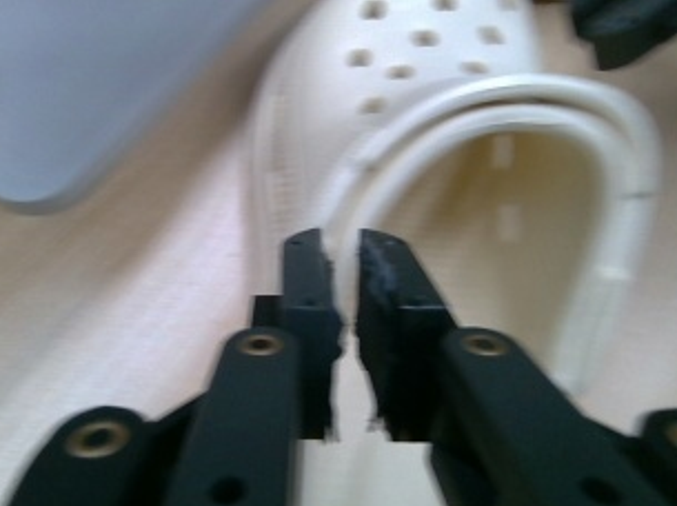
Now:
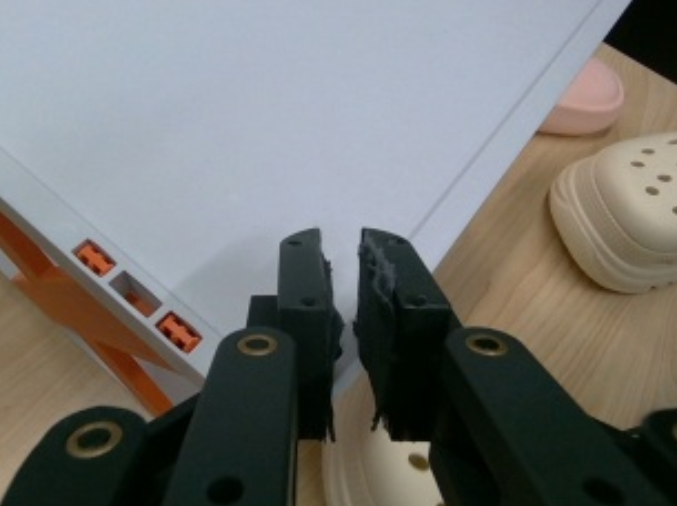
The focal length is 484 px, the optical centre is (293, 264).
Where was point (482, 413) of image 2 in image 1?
on the gripper
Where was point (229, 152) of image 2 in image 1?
out of view
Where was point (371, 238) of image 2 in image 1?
on the gripper
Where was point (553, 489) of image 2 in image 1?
on the gripper
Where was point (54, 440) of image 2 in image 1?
on the gripper
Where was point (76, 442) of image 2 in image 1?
on the gripper
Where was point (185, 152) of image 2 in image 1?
out of view
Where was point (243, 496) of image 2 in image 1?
on the gripper
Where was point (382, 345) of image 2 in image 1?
on the gripper
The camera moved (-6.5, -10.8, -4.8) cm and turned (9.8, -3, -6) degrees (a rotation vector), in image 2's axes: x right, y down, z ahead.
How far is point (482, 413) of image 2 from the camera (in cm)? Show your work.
In image 1: it moves with the camera, so can't triangulate
Estimated depth ≈ 6.0 cm
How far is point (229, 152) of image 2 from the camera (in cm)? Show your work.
In image 1: out of view, so can't triangulate
Estimated depth ≈ 11.8 cm
